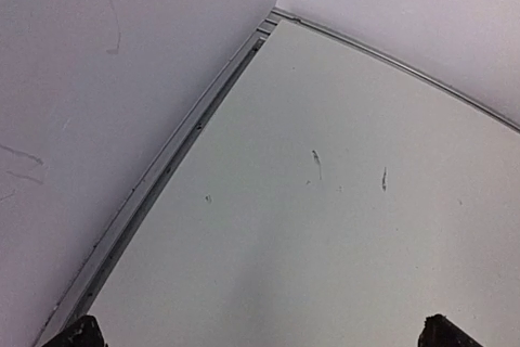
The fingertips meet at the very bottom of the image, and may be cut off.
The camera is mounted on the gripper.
Depth reading at the whiteboard at (346, 204) in mm?
282 millimetres
Say whether the arm needs to shift left or right to align with the whiteboard at (346, 204).
Right
